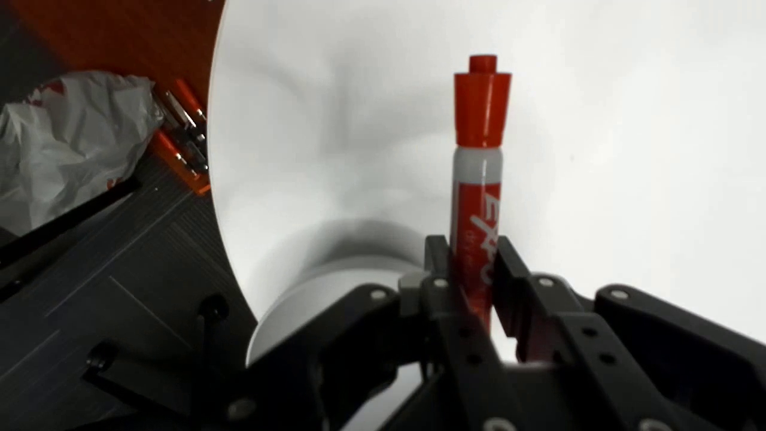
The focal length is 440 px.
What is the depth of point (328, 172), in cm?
32.1
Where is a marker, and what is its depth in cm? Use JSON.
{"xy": [482, 85], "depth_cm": 13.1}
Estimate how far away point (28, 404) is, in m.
1.303
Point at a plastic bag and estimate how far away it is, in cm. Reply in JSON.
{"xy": [75, 133], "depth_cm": 80.0}
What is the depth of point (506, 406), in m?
0.074
